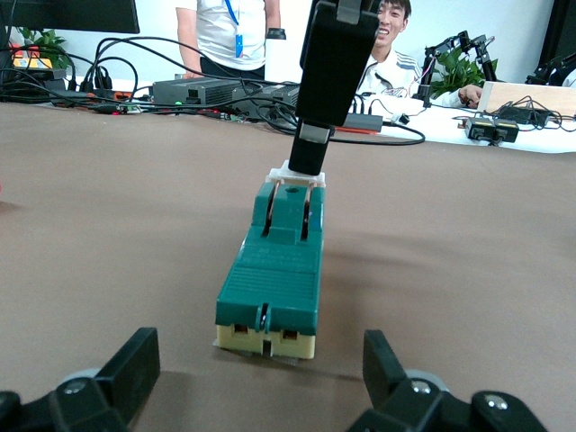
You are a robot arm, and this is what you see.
Looking at this photo, what's the depth of pixel column 302, row 118? Give it in centimeters. Answer: 21.4 cm
Does pixel column 404, row 395 appear deeper in the image than pixel column 491, row 161? Answer: no
How far away does pixel column 172, row 346 sit from the point where this was shot? Give it in centimeters. Answer: 15.8 cm
